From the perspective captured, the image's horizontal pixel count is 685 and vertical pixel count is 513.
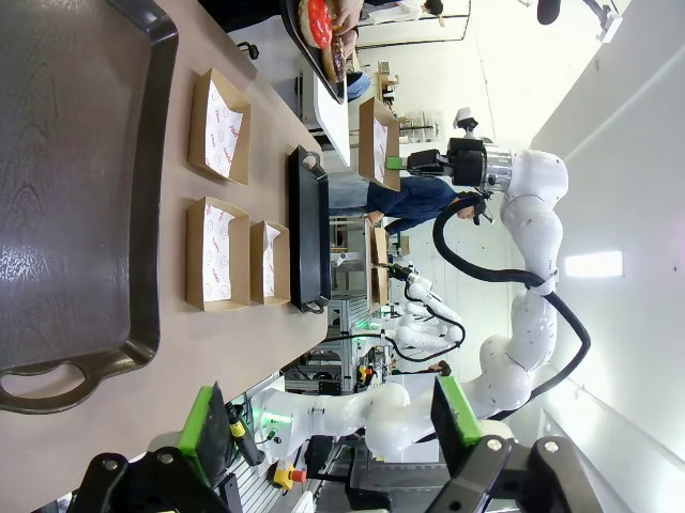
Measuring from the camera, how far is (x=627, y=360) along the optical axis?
2075 mm

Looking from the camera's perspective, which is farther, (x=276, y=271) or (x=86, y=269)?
(x=276, y=271)

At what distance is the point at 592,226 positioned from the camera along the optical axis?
269.9 centimetres

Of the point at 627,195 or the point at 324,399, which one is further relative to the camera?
the point at 627,195

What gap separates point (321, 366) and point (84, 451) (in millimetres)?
2497

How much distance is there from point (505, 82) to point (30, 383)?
532.1cm

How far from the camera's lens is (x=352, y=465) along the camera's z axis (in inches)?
128.31

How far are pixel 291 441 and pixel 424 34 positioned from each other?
524.6cm

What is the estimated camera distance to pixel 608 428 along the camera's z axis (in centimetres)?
219.5

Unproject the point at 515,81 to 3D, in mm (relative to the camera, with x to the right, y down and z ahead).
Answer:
(2307, -2347, 4244)

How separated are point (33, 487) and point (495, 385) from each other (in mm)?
832

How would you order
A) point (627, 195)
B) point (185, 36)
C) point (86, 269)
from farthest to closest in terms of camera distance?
point (627, 195), point (185, 36), point (86, 269)

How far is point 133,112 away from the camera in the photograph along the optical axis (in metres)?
0.36

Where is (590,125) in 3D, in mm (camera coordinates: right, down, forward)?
(2062, -1126, 2535)

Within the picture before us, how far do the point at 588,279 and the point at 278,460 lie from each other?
293.3 centimetres

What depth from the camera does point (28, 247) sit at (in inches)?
9.28

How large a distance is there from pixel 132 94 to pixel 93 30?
0.298 feet

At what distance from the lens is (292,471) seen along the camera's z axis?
1068 millimetres

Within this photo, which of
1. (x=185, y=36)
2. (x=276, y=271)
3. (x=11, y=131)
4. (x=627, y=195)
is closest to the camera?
(x=11, y=131)

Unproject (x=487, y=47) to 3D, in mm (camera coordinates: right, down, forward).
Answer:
(2005, -2866, 4309)

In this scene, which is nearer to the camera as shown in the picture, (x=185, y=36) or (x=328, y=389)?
(x=185, y=36)

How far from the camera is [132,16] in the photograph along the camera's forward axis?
0.33m

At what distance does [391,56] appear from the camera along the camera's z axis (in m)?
4.68
